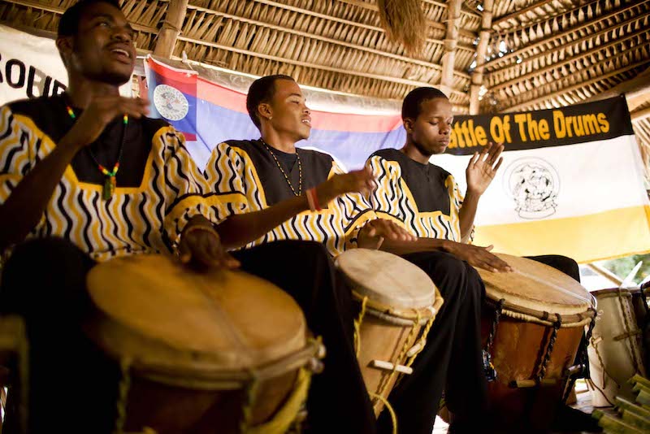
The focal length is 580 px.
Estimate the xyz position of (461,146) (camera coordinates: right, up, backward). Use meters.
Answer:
(1.12, 0.58, -4.73)

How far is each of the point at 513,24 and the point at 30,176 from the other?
4.63 metres

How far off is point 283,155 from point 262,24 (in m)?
2.08

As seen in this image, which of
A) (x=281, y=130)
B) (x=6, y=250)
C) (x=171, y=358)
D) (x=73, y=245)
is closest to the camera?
(x=171, y=358)

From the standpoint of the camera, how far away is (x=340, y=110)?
453cm

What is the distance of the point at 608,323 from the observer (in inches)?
139

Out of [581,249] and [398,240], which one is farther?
[581,249]

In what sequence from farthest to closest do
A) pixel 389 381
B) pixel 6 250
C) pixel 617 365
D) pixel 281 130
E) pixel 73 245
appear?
pixel 617 365, pixel 281 130, pixel 389 381, pixel 6 250, pixel 73 245

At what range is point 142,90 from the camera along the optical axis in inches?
147

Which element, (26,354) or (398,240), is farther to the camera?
(398,240)

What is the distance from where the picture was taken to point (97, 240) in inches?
68.2

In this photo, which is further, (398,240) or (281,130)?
(281,130)

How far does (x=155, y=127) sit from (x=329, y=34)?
299 cm

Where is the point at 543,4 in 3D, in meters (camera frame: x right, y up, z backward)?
(1.84, 1.79, -4.86)

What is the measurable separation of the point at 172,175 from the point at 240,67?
262cm

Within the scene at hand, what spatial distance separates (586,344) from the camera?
270 cm

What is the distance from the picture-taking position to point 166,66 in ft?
12.3

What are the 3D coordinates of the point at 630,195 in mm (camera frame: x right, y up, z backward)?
(2390, 168, -4496)

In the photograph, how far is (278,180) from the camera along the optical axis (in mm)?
2484

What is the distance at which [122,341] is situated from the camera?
1108mm

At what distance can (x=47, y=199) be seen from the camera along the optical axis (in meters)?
1.54

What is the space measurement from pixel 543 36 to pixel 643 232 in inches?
73.7

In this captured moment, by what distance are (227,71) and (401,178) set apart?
1.82 m
